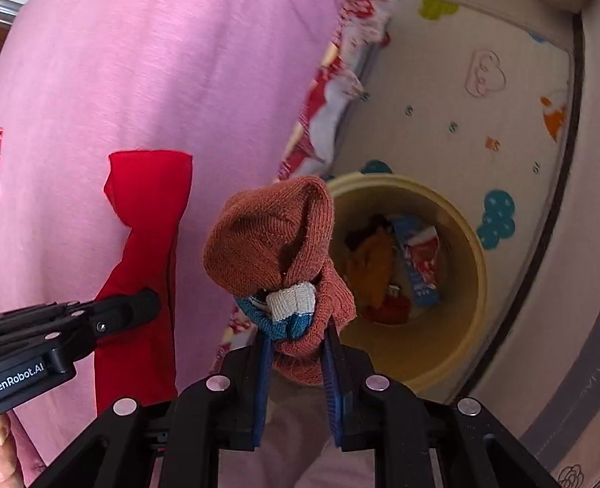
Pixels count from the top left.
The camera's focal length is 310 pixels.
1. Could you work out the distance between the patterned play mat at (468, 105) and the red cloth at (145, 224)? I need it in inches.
25.0
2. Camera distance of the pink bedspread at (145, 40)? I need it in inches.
7.0
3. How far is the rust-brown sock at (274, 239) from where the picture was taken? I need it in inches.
4.0
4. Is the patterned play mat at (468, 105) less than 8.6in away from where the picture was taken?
no
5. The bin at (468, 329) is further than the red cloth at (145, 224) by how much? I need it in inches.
6.4
